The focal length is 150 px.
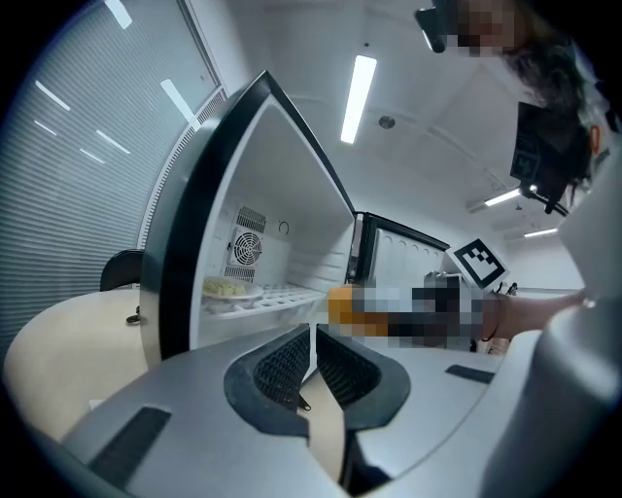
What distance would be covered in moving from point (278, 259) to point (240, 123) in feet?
1.26

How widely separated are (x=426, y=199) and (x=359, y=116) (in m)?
2.44

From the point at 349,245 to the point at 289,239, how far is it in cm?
19.7

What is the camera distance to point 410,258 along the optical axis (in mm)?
422

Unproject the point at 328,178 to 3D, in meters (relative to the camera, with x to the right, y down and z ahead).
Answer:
(0.030, -0.125, 0.240)

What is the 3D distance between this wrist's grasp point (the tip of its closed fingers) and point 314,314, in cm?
32.9

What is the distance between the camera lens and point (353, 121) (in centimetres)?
141.5

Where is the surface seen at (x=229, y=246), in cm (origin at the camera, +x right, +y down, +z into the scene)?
(-18.4, -0.8, 30.3)

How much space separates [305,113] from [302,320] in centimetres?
296.5

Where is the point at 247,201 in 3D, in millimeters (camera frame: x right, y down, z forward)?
(-156, -117, 327)

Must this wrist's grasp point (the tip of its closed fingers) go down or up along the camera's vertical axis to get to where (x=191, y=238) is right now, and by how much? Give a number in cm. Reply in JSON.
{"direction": "up", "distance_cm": 6.1}

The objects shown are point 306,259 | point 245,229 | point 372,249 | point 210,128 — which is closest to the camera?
point 210,128

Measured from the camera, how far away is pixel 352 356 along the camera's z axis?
0.216 feet

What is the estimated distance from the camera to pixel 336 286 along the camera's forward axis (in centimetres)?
40.0

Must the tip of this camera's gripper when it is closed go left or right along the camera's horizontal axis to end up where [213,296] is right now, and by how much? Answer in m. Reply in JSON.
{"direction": "left", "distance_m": 0.133}

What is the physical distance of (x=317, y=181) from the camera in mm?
252

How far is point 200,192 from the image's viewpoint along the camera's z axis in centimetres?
7.9

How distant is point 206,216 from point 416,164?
3.74 meters

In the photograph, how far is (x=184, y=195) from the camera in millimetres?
71

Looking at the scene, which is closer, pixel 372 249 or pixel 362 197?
pixel 372 249

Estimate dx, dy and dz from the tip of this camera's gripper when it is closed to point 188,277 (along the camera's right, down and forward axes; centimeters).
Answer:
(-8.8, -3.6, -3.2)

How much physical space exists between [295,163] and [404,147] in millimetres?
3191

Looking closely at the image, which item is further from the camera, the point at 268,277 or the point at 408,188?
the point at 408,188

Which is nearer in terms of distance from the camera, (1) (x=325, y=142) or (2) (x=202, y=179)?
(2) (x=202, y=179)

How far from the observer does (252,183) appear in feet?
0.91

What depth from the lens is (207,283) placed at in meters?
0.20

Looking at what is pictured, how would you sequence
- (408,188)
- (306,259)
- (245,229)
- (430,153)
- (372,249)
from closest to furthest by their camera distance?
(245,229), (372,249), (306,259), (430,153), (408,188)
